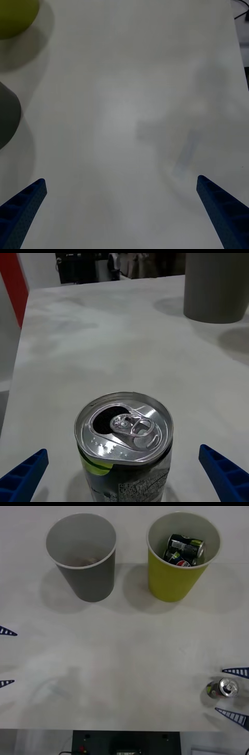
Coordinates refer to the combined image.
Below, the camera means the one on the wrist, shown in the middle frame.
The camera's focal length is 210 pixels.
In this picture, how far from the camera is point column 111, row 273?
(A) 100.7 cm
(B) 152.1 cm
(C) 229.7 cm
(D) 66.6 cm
(C)

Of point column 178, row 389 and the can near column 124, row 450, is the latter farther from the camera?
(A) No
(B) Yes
(A)

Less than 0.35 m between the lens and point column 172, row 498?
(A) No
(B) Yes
(B)

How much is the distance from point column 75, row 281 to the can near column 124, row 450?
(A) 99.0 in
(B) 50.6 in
(A)

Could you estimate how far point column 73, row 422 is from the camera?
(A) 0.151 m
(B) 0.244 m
(B)

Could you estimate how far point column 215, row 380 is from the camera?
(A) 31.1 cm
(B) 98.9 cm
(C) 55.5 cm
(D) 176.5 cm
(A)

